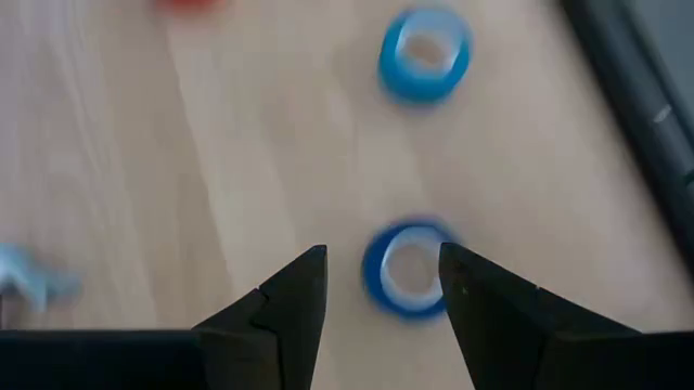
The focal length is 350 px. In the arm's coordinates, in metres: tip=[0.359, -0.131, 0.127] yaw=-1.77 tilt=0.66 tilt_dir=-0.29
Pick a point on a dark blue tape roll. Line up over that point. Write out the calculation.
Dark blue tape roll: pixel (409, 270)
Where the gripper would land: (352, 282)
Offset right in the picture ≈ 0.037 m
Offset up in the picture ≈ 0.008 m
Picture right, in the arm's axes = (cos(yaw), sin(yaw)) = (cos(-1.77), sin(-1.77)) = (-0.198, -0.980)
Picture up, in the arm's axes = (-sin(yaw), cos(yaw)) = (0.980, -0.198)
Move = offset right × picture right + offset up × picture up = 0.037 × (-0.198, -0.980) + 0.008 × (0.980, -0.198) = (0.001, -0.038) m
Target = tip + move = (0.359, -0.131) + (0.001, -0.038) = (0.360, -0.169) m
Length of the move = √(0.001² + (-0.038)²) = 0.038 m
Lined up before moving (within 0.02 m)? 0.038 ≥ 0.02, so no
